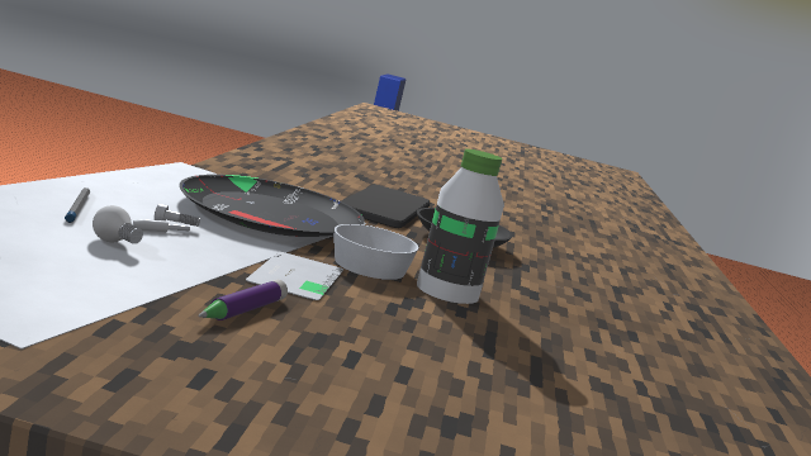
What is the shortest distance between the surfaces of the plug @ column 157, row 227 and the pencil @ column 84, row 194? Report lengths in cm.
4 centimetres.

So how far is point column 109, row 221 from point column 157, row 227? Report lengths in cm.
6 centimetres.

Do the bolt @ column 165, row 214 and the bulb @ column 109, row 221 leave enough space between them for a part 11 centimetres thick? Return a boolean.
False

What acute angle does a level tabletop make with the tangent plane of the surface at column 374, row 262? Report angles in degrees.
76 deg.

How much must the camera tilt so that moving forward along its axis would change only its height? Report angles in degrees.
76 deg.

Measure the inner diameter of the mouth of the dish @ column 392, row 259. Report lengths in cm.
7 centimetres.

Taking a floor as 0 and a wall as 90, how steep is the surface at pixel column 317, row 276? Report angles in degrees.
0 deg.

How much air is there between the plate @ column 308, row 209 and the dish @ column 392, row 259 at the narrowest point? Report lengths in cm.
1 centimetre.

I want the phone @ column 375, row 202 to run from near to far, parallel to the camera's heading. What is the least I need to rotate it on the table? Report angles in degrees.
10 deg.

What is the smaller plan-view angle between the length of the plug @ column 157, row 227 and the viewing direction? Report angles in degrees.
58 deg.

